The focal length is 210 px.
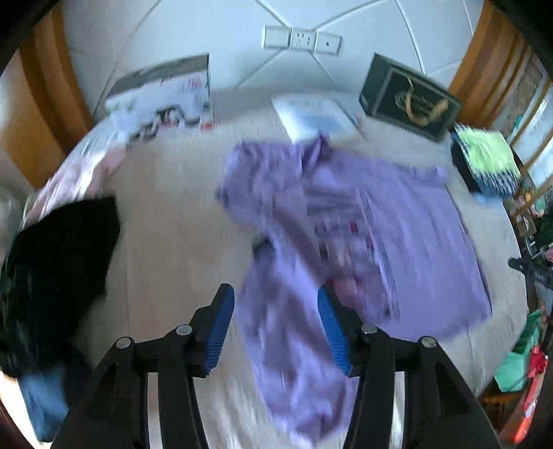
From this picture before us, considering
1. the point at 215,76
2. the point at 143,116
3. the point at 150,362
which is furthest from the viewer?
the point at 215,76

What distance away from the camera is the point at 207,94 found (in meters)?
0.315

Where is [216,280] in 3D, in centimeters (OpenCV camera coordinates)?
(-7.1, 5.6, 25.3)

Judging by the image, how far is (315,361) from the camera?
0.701ft

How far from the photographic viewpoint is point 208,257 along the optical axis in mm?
265

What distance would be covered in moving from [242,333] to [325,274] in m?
0.128

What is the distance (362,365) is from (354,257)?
240 mm

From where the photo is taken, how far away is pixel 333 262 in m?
0.278

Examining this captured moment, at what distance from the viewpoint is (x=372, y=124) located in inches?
17.87

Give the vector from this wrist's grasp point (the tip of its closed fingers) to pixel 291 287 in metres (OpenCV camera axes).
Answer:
(0.021, 0.028, 0.122)

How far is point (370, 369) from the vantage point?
0.053 meters

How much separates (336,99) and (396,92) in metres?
0.173

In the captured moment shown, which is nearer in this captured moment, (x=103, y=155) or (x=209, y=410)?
(x=209, y=410)

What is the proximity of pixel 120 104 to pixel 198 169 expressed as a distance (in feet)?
0.703

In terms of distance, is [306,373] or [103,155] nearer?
[306,373]

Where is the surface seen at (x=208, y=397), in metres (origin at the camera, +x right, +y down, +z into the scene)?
(-0.078, 0.191, 0.188)

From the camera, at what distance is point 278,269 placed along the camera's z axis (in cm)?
26.1

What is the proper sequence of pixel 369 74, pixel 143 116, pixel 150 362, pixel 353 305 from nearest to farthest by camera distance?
pixel 150 362
pixel 353 305
pixel 143 116
pixel 369 74

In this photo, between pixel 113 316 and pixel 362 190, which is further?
pixel 362 190

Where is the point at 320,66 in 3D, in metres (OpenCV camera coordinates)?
(0.163, -0.591, 0.558)

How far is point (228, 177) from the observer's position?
0.323 meters

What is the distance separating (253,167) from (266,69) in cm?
49.1

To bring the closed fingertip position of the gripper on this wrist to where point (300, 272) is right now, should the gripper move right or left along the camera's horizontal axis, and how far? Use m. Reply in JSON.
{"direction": "right", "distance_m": 0.032}

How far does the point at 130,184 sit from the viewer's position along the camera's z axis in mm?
301

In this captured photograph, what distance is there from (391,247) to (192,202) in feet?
1.021

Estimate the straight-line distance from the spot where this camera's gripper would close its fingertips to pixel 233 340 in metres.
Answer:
0.137

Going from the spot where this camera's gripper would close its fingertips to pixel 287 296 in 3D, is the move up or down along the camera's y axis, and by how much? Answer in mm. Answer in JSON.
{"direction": "down", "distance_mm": 39}
